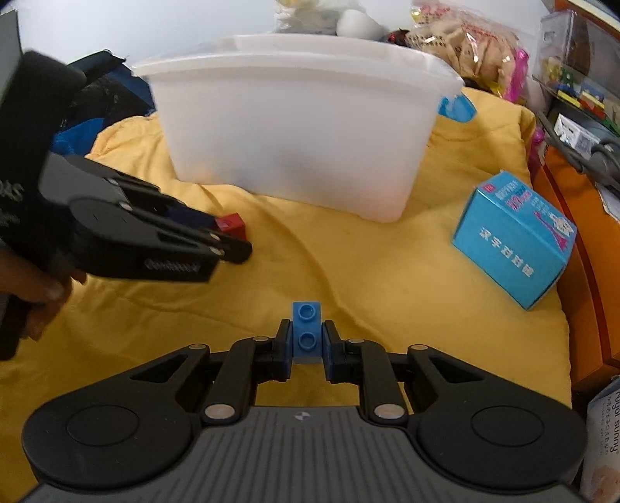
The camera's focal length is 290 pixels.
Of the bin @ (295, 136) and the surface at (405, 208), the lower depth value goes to the bin @ (295, 136).
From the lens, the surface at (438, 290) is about 0.197 meters away.
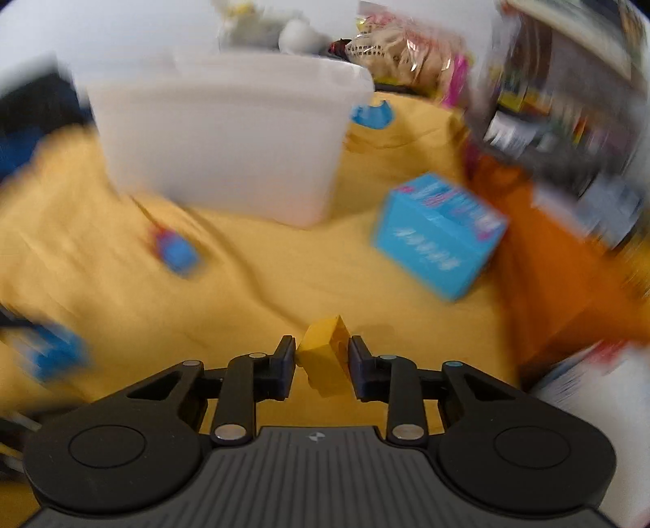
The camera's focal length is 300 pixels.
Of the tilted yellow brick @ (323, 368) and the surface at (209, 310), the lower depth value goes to the tilted yellow brick @ (323, 368).
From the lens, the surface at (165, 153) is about 0.226 meters away.
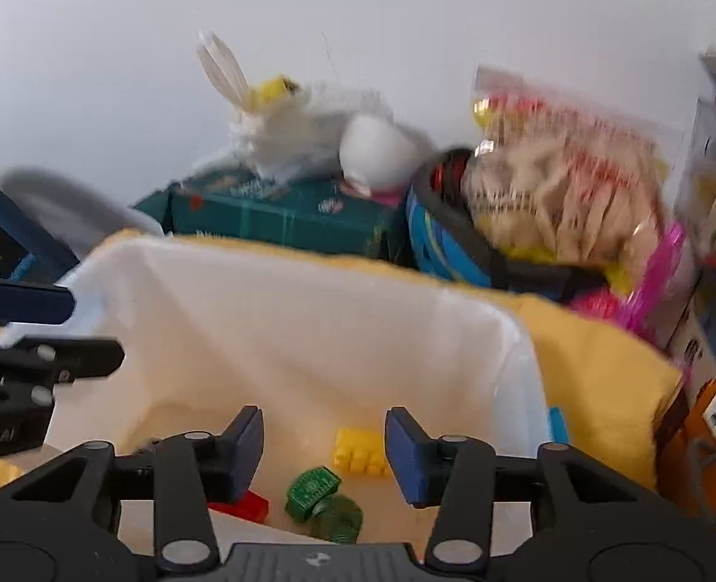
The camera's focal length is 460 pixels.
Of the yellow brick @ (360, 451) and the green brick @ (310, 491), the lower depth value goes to the green brick.
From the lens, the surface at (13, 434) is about 0.096 meters away.
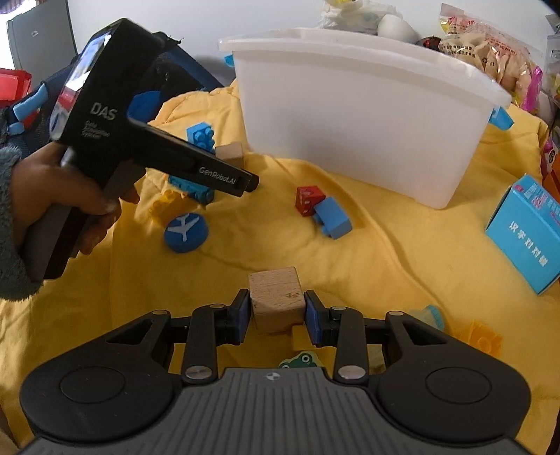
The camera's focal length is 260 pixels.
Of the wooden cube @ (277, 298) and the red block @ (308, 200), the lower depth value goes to the wooden cube.
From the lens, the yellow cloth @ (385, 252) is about 0.192 meters away.
